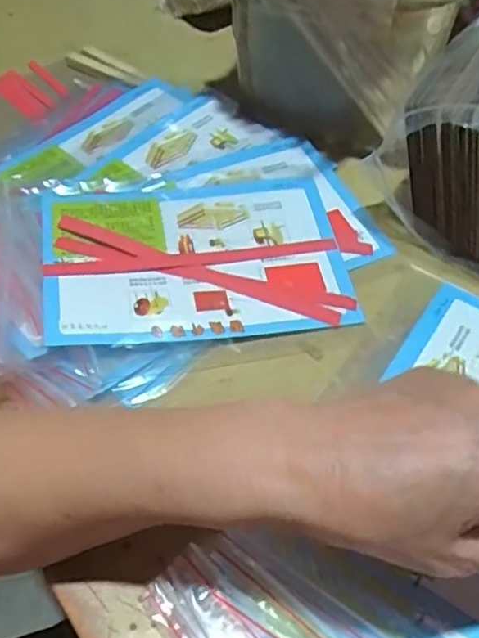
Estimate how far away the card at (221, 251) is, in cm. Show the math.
Opposite edges: (42, 277), (339, 253)
True span ≈ 21.7 cm
Apparent span = sqrt((339 - 42)^2 + (277 - 253)^2) = 298 px
Focal length ≈ 600 px
Distance from the camera = focal length * true span / apparent span = 600 * 21.7 / 298 = 43.7 cm
